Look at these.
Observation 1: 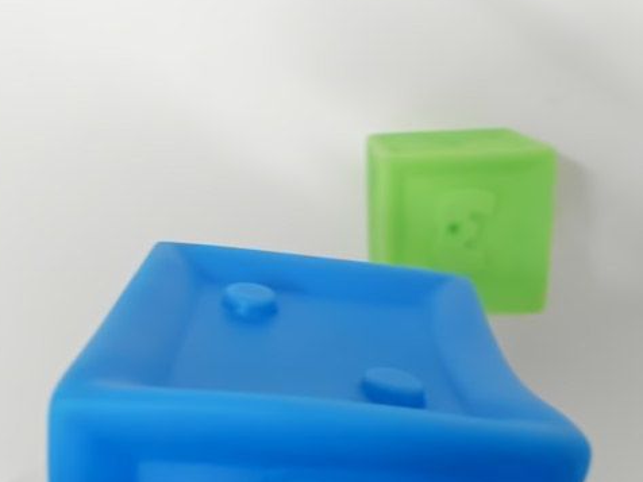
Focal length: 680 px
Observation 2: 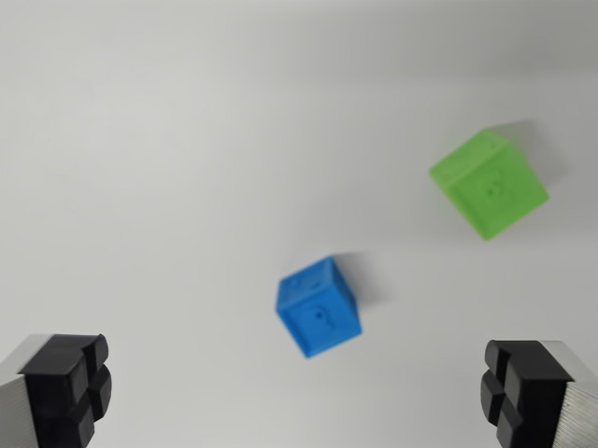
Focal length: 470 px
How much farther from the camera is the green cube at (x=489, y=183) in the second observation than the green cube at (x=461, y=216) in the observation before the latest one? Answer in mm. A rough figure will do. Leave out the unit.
121
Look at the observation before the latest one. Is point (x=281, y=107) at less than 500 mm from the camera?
yes
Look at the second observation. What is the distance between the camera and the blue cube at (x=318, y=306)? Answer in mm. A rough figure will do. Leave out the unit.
380
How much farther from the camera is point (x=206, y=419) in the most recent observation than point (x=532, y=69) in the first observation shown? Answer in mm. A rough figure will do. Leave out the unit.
226
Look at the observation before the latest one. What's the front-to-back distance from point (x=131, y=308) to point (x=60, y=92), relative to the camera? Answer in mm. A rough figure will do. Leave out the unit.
169
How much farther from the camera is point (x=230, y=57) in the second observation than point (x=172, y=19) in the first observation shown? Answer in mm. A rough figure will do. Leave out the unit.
115
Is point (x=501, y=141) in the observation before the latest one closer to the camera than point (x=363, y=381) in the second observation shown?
yes
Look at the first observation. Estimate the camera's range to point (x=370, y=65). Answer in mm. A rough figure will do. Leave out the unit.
255
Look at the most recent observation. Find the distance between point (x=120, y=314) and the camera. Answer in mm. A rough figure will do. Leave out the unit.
444
